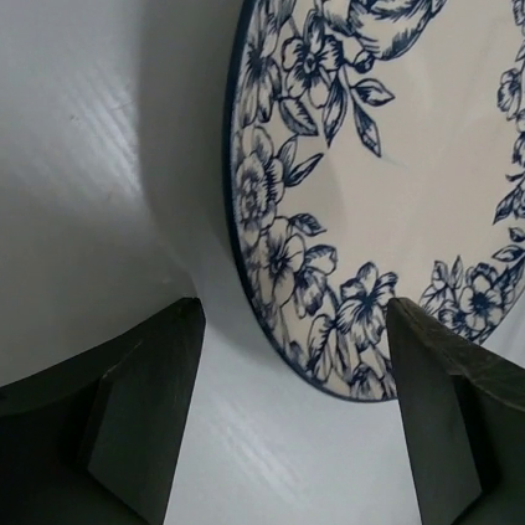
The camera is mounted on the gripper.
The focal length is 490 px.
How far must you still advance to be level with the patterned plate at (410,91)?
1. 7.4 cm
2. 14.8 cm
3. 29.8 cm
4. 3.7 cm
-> 1. 7.4 cm
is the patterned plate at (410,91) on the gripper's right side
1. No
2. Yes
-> 2. Yes
